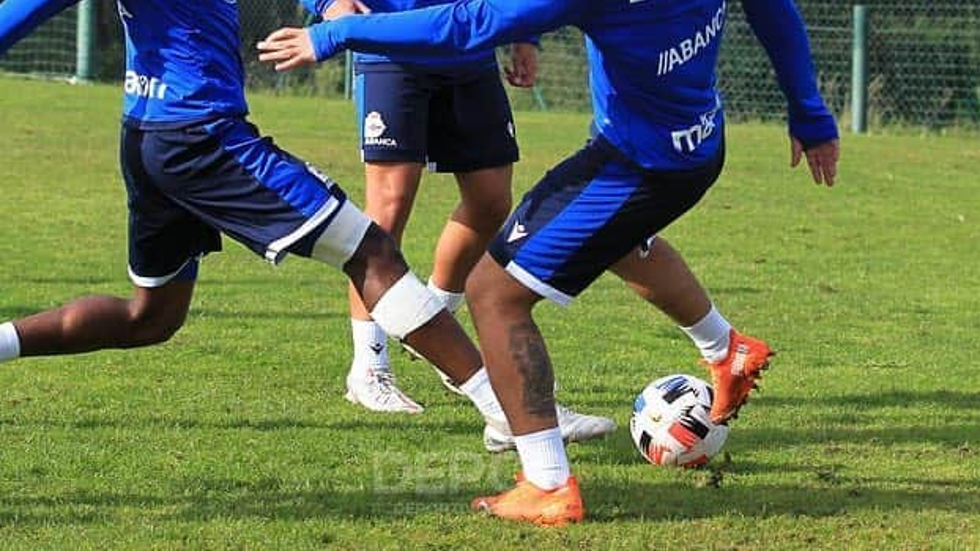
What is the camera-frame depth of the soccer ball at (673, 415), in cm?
1189.8
